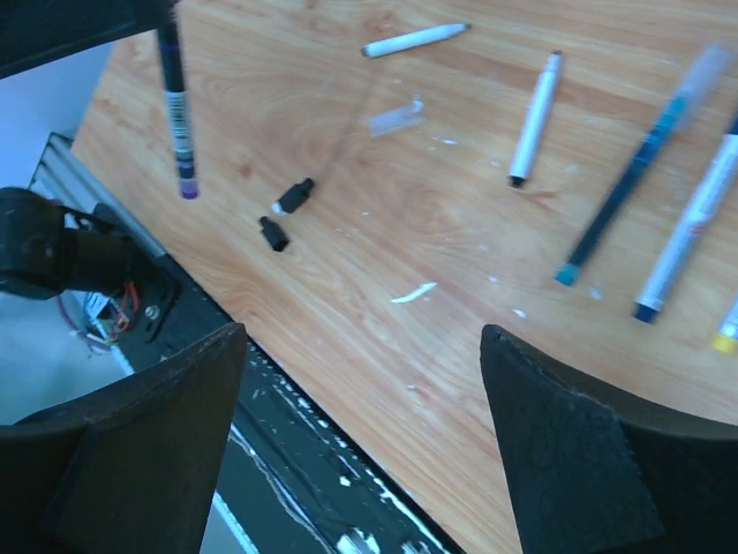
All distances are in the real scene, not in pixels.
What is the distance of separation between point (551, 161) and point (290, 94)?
238 millimetres

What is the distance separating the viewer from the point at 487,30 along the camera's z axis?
0.992 feet

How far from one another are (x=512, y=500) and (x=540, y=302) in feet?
0.533

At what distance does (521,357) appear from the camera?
11.3 cm

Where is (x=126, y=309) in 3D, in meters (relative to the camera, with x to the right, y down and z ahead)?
(-0.253, 0.038, 0.472)

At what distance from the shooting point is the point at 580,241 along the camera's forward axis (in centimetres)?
24.9

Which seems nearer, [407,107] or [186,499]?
[186,499]

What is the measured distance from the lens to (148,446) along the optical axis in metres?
0.083

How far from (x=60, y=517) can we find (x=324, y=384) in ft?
0.910

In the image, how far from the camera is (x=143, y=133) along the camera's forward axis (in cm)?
51.6

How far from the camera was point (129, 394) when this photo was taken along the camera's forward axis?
86 mm

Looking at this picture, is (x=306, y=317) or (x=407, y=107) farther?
(x=306, y=317)

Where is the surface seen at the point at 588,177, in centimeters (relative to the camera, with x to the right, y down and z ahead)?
(12.8, -5.6, 25.6)

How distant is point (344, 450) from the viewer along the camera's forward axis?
31.9 cm

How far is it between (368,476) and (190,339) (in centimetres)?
21.5

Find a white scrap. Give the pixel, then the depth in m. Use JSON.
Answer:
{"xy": [414, 294], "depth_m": 0.305}

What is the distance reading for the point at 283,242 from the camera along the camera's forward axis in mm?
368

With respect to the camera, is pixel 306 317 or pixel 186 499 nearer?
pixel 186 499
